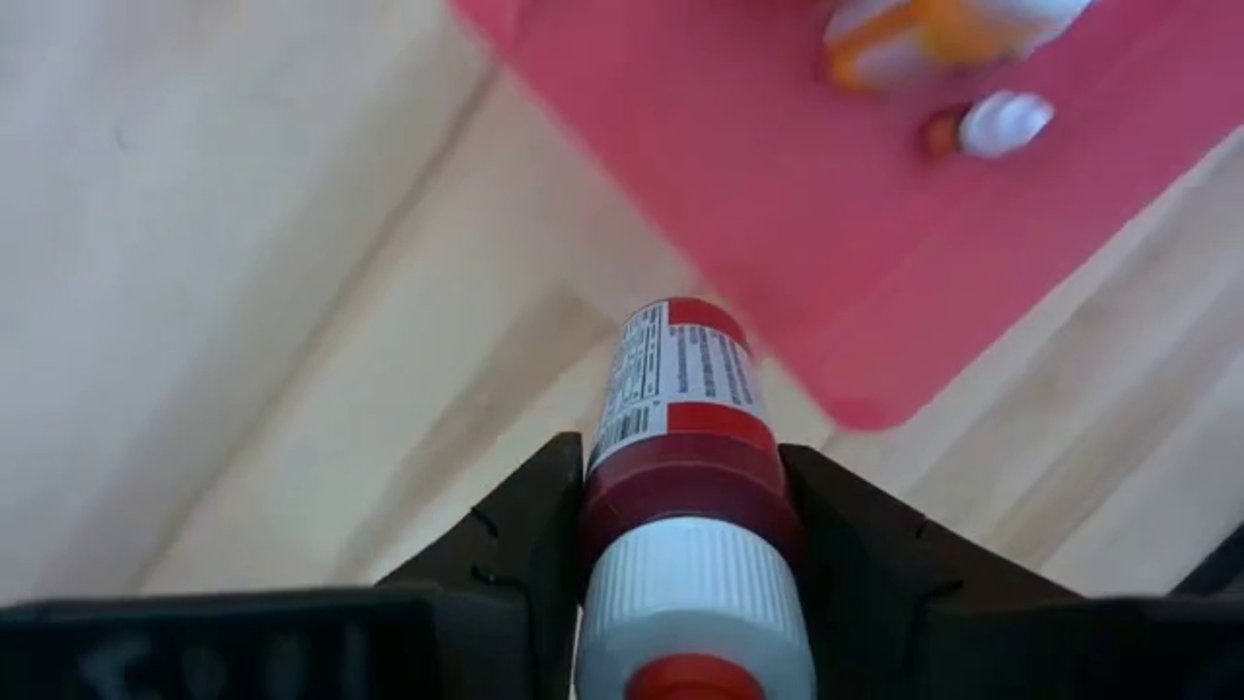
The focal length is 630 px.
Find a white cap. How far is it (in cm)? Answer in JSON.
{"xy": [1007, 117], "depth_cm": 20.4}
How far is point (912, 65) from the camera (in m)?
0.194
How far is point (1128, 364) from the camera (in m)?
0.298
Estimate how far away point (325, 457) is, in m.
0.257
